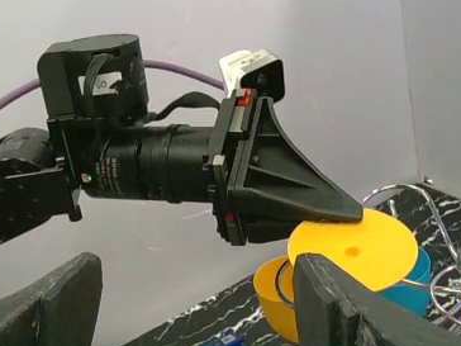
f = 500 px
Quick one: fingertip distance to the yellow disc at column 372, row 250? That's about 6.7 in.
